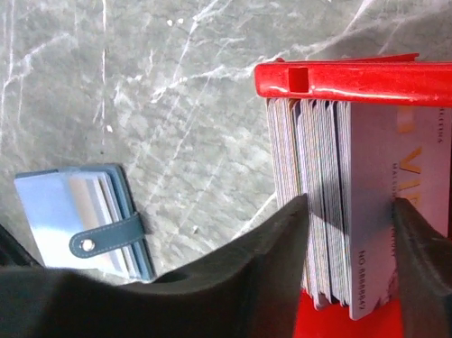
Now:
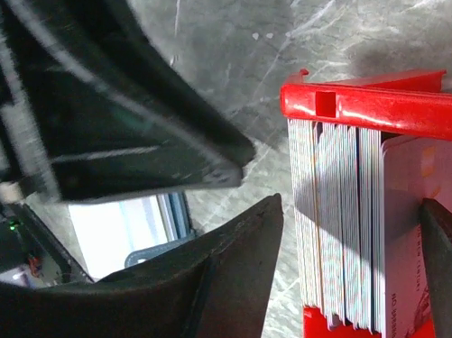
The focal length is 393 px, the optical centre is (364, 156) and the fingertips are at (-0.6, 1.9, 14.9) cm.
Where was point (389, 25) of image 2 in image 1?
[270, 1]
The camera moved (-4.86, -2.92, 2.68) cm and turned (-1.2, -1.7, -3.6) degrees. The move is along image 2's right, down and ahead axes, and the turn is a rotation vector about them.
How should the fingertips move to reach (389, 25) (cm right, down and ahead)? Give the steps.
Same point in image 1: (270, 1)
Lens distortion: small
Without the rotation = (270, 1) rotated by (1.2, 1.7, 3.6) degrees = (292, -13)
Parallax in x = 292 - 389 = -97 px
Pixels from centre = 292 - 364 = -72 px
Depth = (focal length × move right - pixels from centre × move ahead) / parallax = (393 × (-4.86) - (-72) × 2.68) / (-97) = (-1909.98 - (-192.96)) / (-97) = -1717.02 / (-97) = 17.7 cm
Right of the camera = (x - centre x) × depth / focal length = (389 - 364) × 17.7 / 393 = 1.1 cm
Down from the camera = (y - centre y) × depth / focal length = (25 - 156) × 17.7 / 393 = -5.9 cm
From the fingertips = (right, down, depth) - fingertips = (1.1, -5.9, 17.7) - (-0.6, 1.9, 14.9) = (1.7, -7.8, 2.8) cm
Between the fingers? no
